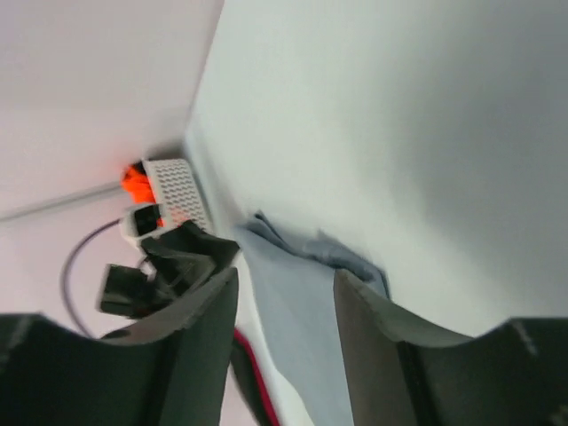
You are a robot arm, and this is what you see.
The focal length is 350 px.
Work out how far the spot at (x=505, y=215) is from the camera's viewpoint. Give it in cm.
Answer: 14.7 cm
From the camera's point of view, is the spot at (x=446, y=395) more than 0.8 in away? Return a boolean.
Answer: true
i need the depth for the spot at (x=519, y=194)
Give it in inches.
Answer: 5.5 in
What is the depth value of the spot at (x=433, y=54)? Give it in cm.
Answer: 15.3 cm
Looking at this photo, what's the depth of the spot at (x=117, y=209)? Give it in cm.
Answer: 94.1 cm
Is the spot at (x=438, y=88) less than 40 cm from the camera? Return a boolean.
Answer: true
